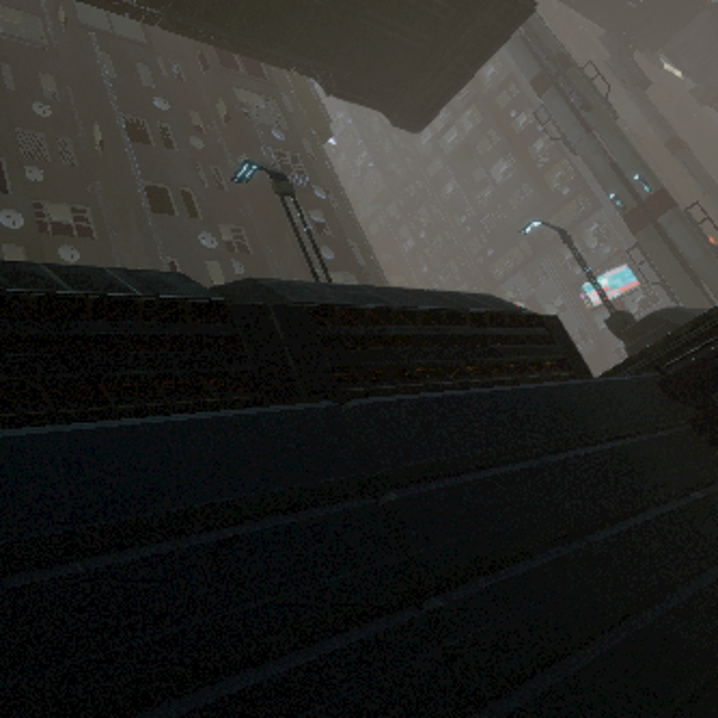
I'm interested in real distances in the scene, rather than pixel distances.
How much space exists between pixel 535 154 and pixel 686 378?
1993 inches

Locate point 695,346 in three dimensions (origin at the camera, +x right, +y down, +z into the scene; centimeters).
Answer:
(558, -27, 1201)

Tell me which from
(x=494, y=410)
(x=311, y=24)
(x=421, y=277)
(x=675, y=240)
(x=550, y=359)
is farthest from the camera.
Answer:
(x=421, y=277)

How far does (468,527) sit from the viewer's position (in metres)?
6.77

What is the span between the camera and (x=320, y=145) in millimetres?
31175

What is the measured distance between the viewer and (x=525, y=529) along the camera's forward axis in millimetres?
7297

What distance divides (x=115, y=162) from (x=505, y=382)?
52.8 feet

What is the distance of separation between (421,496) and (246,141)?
872 inches

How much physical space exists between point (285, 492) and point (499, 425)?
3.23 meters

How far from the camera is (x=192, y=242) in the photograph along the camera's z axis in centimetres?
2092

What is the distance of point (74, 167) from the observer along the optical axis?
2143 cm

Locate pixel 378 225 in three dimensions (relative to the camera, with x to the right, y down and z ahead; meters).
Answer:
(1.80, -13.88, 69.92)

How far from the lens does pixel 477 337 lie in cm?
975

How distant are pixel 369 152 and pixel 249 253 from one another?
45509mm

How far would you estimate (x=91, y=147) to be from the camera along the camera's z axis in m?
22.0

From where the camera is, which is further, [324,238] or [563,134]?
[563,134]

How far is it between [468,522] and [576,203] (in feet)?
177

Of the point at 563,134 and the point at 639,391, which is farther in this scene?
the point at 563,134

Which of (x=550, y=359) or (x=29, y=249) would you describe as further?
(x=29, y=249)

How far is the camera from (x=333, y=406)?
6433 mm

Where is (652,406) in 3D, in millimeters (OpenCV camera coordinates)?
(4381, 664, 10841)

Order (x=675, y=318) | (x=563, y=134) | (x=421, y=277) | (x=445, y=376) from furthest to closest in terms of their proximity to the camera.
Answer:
(x=421, y=277) → (x=563, y=134) → (x=675, y=318) → (x=445, y=376)

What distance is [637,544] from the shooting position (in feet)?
27.9
